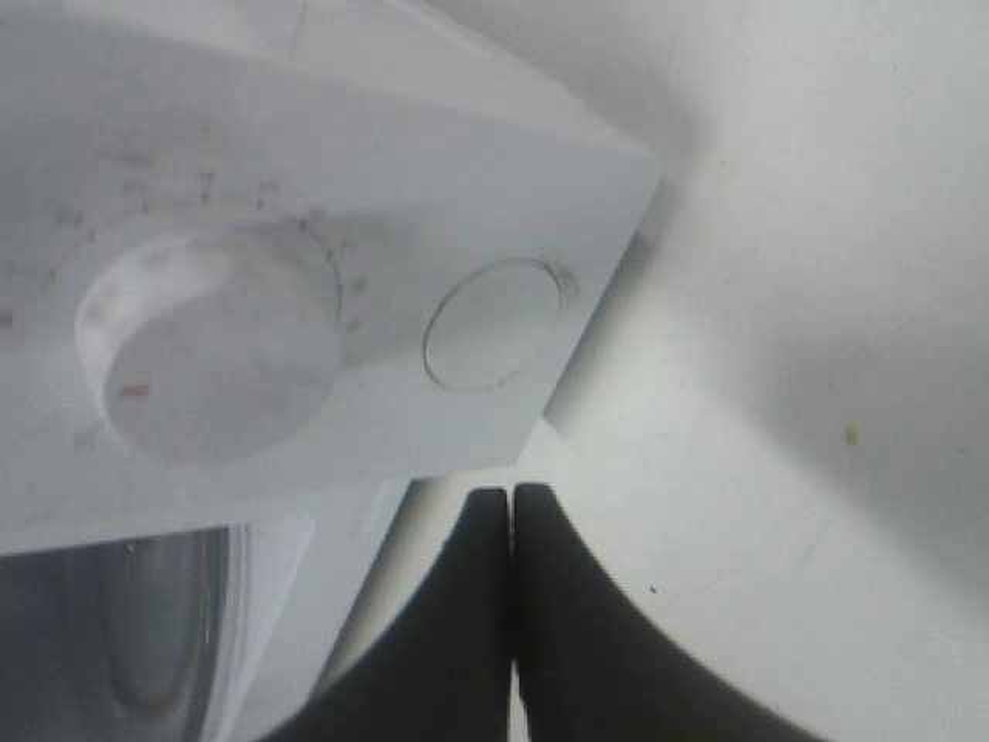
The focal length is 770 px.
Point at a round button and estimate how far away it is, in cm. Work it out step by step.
Pixel: (492, 325)
Edges: (436, 382), (549, 268)
Span in pixels = √((549 − 436)² + (382 − 268)²) = 161 px
Real span ≈ 3.5 cm
Depth = focal length × real span ÷ span in pixels = 770 × 3.5 ÷ 161 = 16.7 cm
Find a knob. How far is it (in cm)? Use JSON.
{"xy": [209, 348], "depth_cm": 11.4}
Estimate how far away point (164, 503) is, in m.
0.15
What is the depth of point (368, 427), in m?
0.17
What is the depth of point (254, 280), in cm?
11.5
